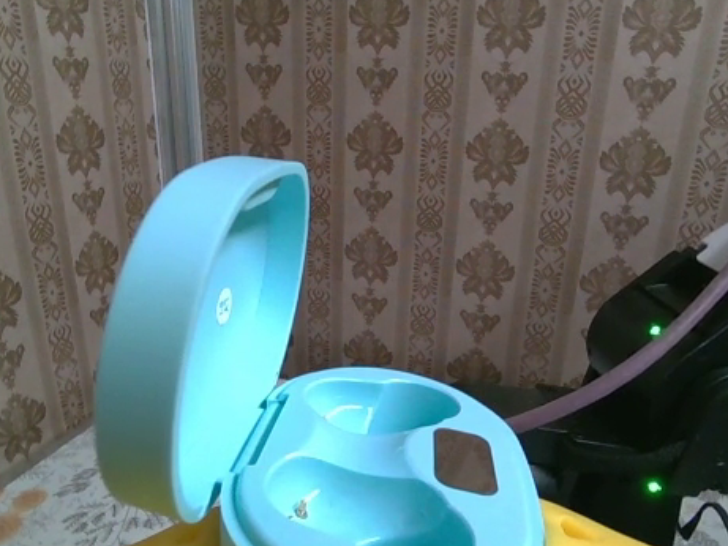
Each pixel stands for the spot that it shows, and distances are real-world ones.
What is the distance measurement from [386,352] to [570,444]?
546 mm

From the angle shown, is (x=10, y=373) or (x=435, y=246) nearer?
(x=10, y=373)

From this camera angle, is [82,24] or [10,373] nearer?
[10,373]

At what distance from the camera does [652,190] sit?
635 millimetres

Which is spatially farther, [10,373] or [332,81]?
[332,81]

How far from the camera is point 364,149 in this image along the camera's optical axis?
0.73 metres

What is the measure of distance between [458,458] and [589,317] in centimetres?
65.3

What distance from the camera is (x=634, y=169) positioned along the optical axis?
0.64 meters

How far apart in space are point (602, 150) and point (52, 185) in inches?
22.35

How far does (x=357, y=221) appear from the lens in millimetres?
758

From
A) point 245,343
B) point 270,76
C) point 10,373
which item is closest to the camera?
point 245,343

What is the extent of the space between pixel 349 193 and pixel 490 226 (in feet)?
0.57

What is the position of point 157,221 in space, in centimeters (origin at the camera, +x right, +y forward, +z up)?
(-2.3, 6.9, 0.6)

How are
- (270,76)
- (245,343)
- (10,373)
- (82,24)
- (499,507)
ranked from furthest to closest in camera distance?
1. (270,76)
2. (82,24)
3. (10,373)
4. (245,343)
5. (499,507)

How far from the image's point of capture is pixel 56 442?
662 millimetres

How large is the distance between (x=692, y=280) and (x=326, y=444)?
247 millimetres

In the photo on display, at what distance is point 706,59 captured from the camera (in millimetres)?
590

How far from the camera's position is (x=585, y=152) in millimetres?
648

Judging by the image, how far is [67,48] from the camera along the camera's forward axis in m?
0.64

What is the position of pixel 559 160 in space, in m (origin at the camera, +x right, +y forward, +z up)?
(0.207, 0.659, 0.119)

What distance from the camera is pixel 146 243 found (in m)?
0.07

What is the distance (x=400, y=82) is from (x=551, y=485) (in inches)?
20.80

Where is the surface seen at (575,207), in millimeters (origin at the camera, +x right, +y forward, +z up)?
(228, 666, 70)
